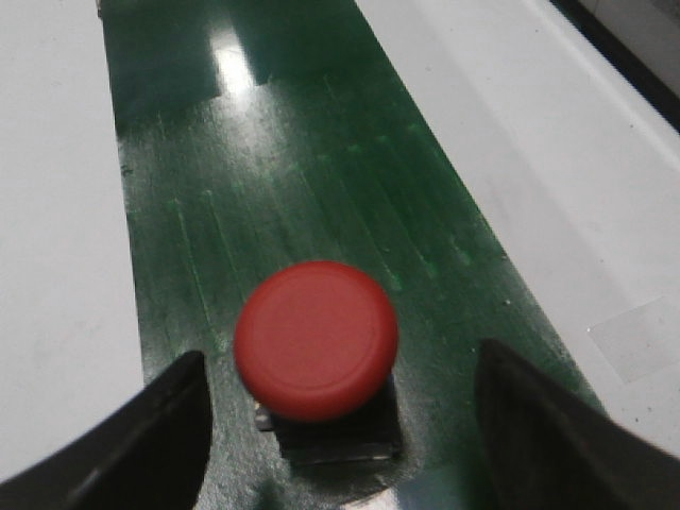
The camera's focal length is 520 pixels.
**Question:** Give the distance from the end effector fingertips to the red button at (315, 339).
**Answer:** 0.016 meters.

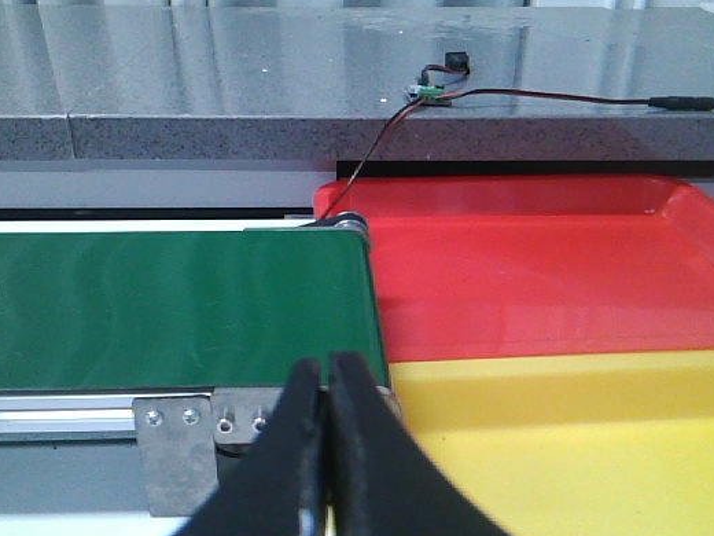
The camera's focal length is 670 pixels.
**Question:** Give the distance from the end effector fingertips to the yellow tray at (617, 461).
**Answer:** 0.282 meters.

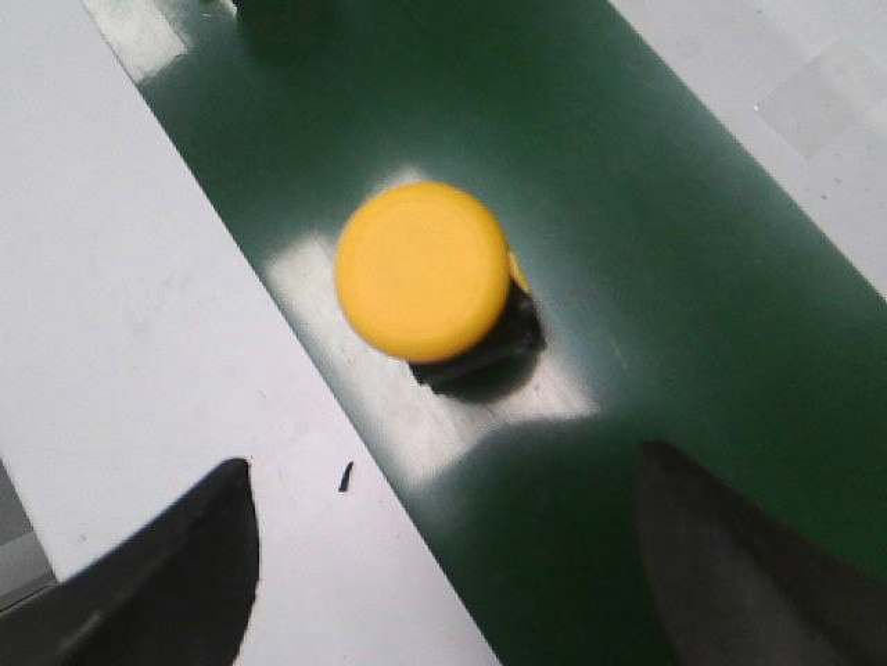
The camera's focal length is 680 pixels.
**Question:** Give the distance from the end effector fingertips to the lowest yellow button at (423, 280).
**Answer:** 0.038 meters.

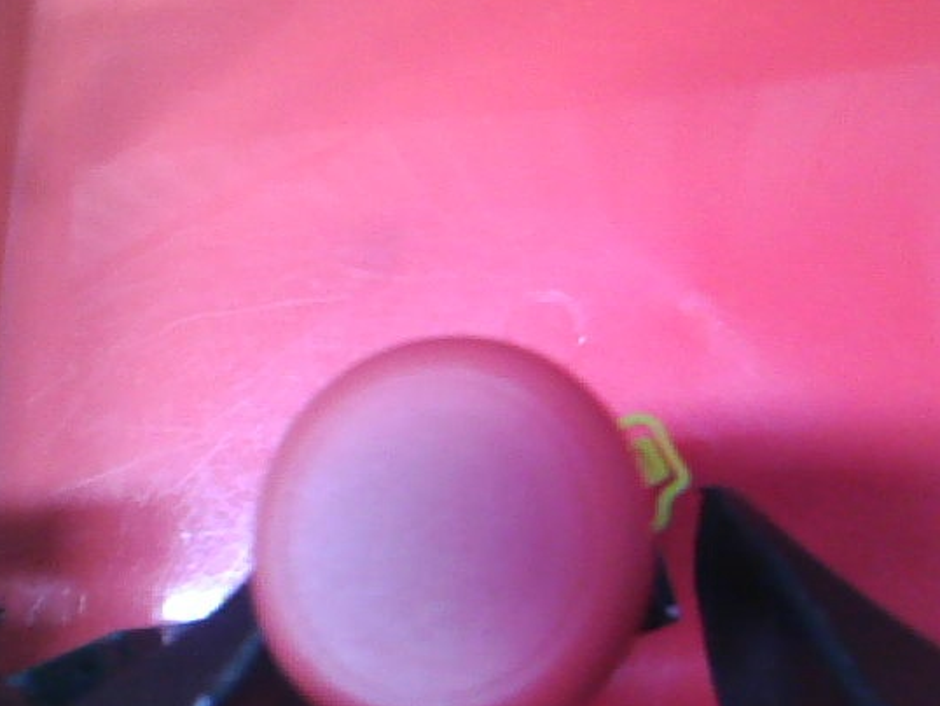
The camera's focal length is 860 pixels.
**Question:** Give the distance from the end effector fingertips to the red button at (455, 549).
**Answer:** 0.045 meters.

